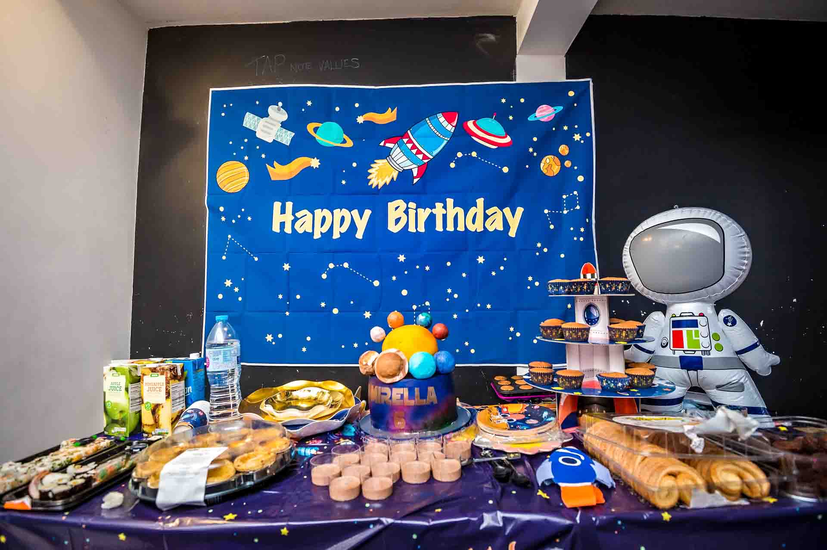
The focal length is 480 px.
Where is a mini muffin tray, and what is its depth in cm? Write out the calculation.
Location: (223, 486)
Endpoints: (135, 495), (289, 464)
Size in the image = √((289 - 135)² + (495 - 464)²) = 157 px
Real size ≈ 29.8 cm
Depth = focal length · real size / size in the image = 480 · 29.8 / 157 = 91.1 cm
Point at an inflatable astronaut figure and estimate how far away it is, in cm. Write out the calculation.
Location: (691, 317)
Endpoints: (672, 210), (719, 405)
Size in the image = √((719 - 672)² + (405 - 210)²) = 201 px
Real size ≈ 53.4 cm
Depth = focal length · real size / size in the image = 480 · 53.4 / 201 = 127.5 cm
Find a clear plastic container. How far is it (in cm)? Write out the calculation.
Location: (678, 461)
Endpoints: (576, 434), (784, 480)
Size in the image = √((784 - 576)² + (480 - 434)²) = 213 px
Real size ≈ 39.9 cm
Depth = focal length · real size / size in the image = 480 · 39.9 / 213 = 89.9 cm
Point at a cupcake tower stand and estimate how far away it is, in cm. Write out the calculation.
Location: (596, 361)
Endpoints: (588, 295), (618, 412)
Size in the image = √((618 - 588)² + (412 - 295)²) = 121 px
Real size ≈ 30.6 cm
Depth = focal length · real size / size in the image = 480 · 30.6 / 121 = 121.4 cm
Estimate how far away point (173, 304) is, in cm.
162.7
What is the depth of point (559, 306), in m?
1.538
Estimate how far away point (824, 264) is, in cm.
154.9
